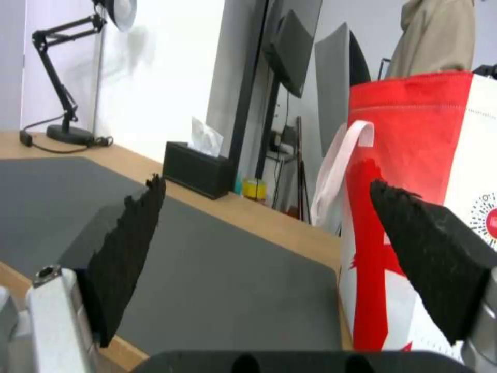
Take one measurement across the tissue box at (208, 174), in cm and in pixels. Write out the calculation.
Actual size: about 26.1 cm
Edge pixels: (165, 158), (232, 183)
Size in the image = sqrt((232 - 165)^2 + (183 - 158)^2) = 72 px
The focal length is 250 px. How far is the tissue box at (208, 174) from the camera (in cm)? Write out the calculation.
Depth = focal length * actual size / size in the image = 250 * 26.1 / 72 = 90.6 cm
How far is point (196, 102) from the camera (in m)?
0.951
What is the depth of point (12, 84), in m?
1.179
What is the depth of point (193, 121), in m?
0.900
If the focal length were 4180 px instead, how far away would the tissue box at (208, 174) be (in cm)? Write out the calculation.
Depth = focal length * actual size / size in the image = 4180 * 26.1 / 72 = 1515.2 cm
